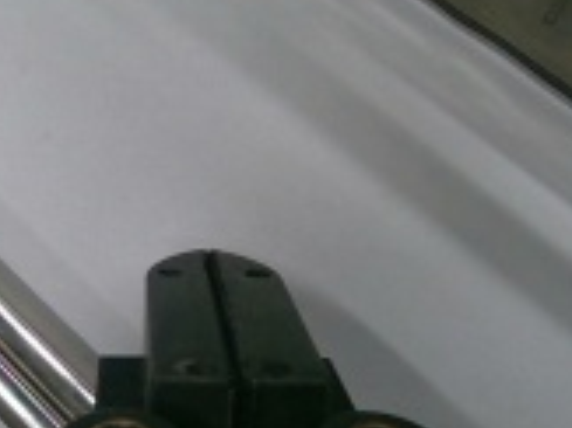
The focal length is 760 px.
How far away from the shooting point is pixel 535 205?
124 millimetres

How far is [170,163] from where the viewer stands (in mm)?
120

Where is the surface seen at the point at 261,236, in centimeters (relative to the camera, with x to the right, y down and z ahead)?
(-0.4, 0.4, 11.7)

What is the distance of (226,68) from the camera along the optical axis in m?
0.13

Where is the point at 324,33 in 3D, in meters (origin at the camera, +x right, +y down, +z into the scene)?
(0.006, -0.029, 0.131)

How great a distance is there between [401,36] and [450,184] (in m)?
0.03

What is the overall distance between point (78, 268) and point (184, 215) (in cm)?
1.8

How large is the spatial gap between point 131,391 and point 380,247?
0.169 feet

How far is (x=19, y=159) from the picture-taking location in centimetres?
11.7

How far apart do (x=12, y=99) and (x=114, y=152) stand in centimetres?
2.0

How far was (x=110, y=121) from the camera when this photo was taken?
121 millimetres

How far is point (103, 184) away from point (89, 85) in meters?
0.02

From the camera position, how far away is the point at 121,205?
117 mm

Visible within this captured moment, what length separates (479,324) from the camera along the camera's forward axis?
116mm

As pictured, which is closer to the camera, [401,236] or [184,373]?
[184,373]

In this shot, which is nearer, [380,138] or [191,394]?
[191,394]

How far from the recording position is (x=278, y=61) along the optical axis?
12.8 centimetres

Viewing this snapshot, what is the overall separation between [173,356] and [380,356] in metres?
0.04

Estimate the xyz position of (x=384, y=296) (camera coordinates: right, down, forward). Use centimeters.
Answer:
(1.4, 1.2, 11.6)

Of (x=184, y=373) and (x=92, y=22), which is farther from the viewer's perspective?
(x=92, y=22)

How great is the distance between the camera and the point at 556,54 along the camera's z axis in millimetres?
127
